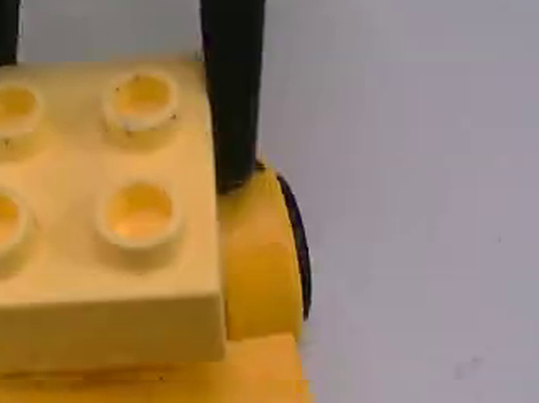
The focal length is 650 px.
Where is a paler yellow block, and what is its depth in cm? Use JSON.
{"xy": [80, 221], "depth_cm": 7.4}
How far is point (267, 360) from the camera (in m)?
0.089
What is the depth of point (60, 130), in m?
0.082
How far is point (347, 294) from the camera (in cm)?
12.3
